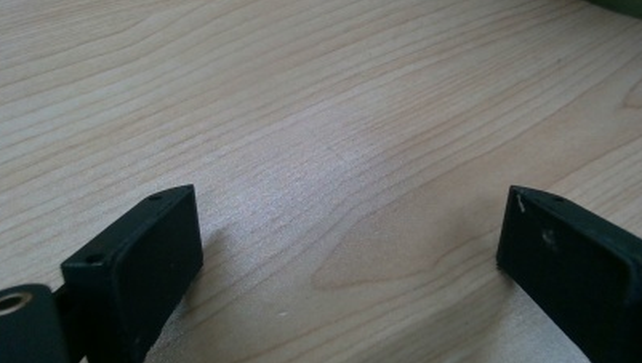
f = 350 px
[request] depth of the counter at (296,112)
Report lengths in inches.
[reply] about 4.9in
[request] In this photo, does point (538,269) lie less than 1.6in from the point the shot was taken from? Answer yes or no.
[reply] no
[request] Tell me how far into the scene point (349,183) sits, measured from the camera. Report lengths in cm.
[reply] about 11.3cm
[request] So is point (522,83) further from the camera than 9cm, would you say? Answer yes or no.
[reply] yes
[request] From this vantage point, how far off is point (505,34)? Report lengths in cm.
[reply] about 14.5cm
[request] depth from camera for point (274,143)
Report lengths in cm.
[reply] about 11.9cm
